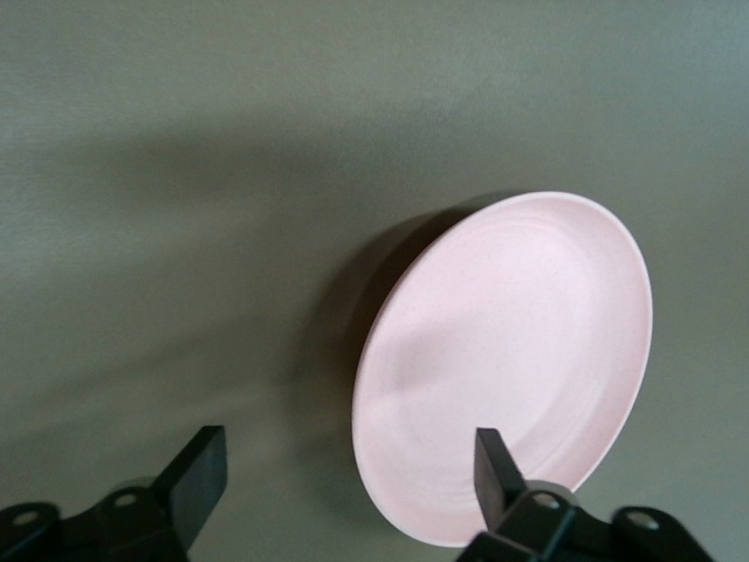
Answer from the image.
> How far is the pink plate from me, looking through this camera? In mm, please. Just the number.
268
